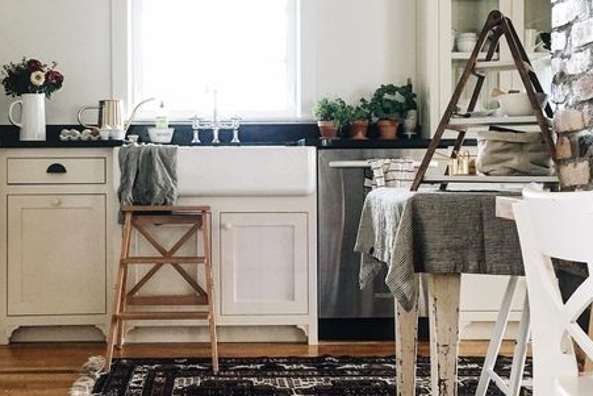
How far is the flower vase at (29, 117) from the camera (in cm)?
404.3
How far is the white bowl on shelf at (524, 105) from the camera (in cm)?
208.4
